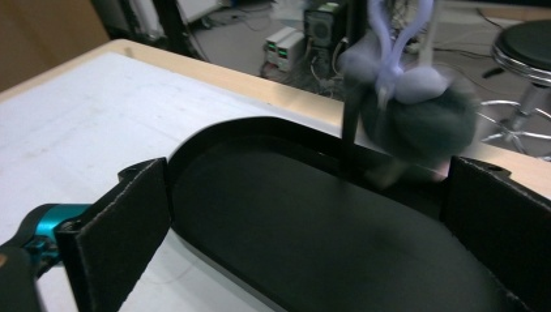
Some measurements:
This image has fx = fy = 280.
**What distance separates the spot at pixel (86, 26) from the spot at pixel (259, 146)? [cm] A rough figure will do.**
Best guess: 185 cm.

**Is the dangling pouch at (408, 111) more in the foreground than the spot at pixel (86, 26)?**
yes

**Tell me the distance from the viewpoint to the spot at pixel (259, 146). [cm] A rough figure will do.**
Looks like 32 cm.

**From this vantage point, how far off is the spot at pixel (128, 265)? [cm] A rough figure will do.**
It's about 7 cm away.

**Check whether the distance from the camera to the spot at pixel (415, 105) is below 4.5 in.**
no

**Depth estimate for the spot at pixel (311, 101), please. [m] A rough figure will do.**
0.40 m or so.

